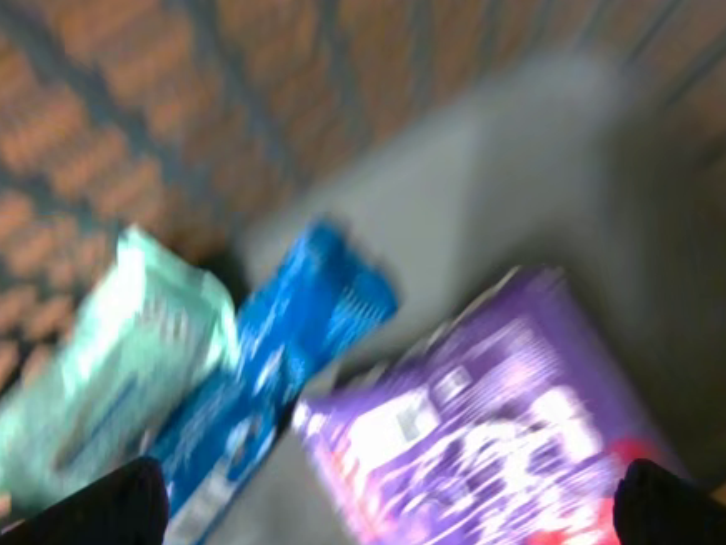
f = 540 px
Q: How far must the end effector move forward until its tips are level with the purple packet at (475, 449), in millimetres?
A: ~95 mm
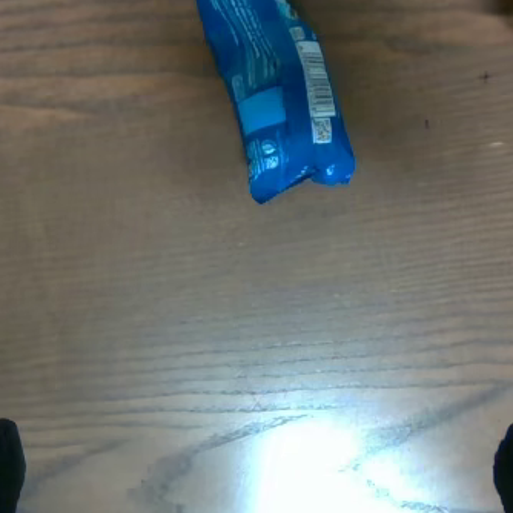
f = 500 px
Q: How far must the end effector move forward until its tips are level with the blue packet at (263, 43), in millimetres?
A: ~186 mm
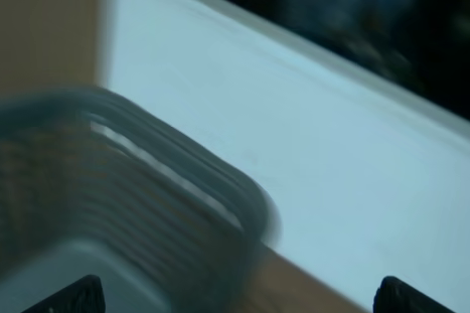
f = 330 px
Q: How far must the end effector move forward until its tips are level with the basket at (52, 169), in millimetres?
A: ~308 mm
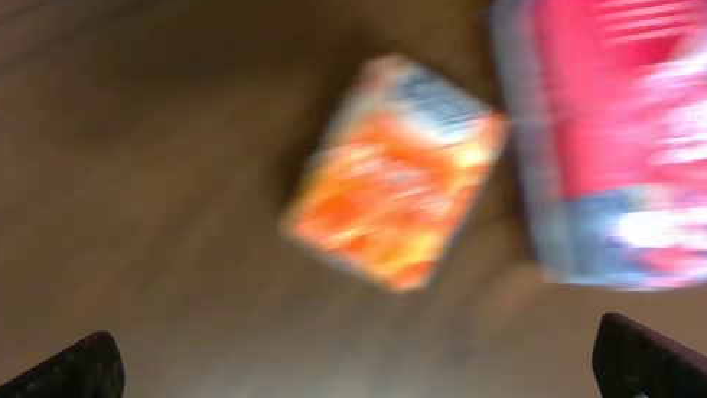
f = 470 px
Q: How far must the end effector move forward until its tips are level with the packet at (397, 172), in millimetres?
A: ~85 mm
